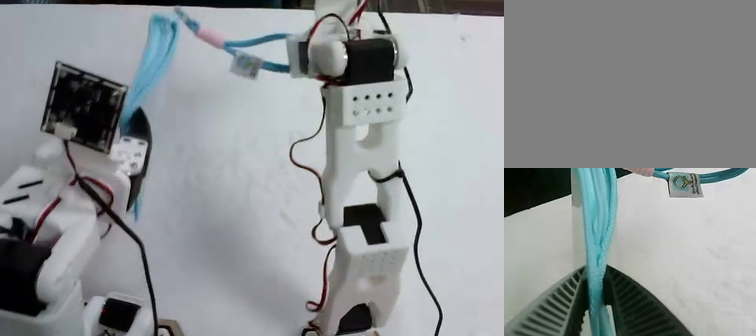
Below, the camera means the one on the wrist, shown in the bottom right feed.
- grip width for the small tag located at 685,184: 1.2 inches.
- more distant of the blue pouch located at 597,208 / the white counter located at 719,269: The white counter.
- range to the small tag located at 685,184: 9.7 inches.
